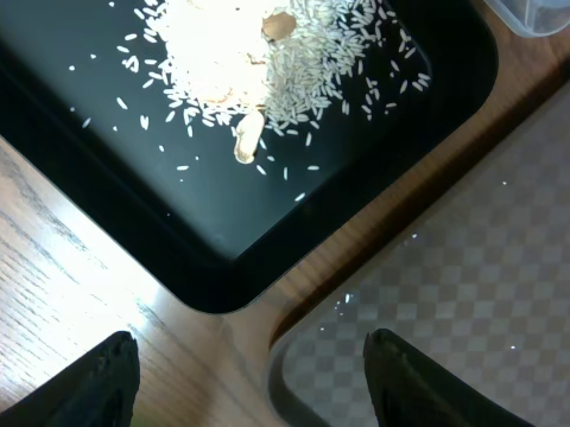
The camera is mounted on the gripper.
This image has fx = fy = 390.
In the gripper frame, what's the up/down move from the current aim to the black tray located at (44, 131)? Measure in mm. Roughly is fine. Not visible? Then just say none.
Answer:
up: 24 millimetres
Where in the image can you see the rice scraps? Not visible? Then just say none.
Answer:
(258, 48)
